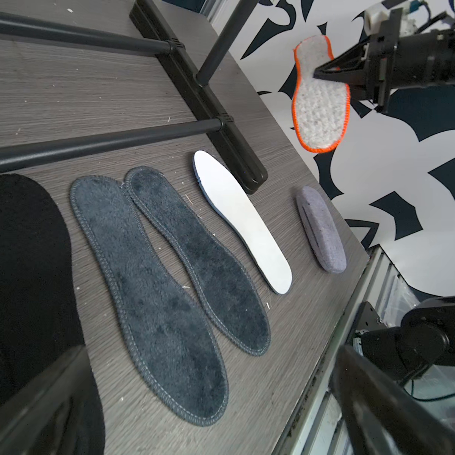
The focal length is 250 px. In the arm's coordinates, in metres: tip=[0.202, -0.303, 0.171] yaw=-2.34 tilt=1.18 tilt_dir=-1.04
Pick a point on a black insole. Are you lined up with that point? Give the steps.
Black insole: pixel (11, 268)
Going straight down, the gripper lands at: (102, 391)
Gap right in the picture ≈ -0.087 m
Gap up in the picture ≈ 0.071 m
Picture right, in the arm's axes = (cos(yaw), sin(yaw)) = (cos(-2.34), sin(-2.34)) = (-0.696, -0.718)
Picture up, in the arm's axes = (-sin(yaw), cos(yaw)) = (0.718, -0.696)
Move = gap right × picture right + gap up × picture up = -0.087 × (-0.696, -0.718) + 0.071 × (0.718, -0.696) = (0.112, 0.013) m
Target = tip + move = (0.202, -0.303) + (0.112, 0.013) = (0.314, -0.290) m
Distance to move = √(0.112² + 0.013²) = 0.113 m
Lined up (within 0.02 m)? 0.113 ≥ 0.02, so no
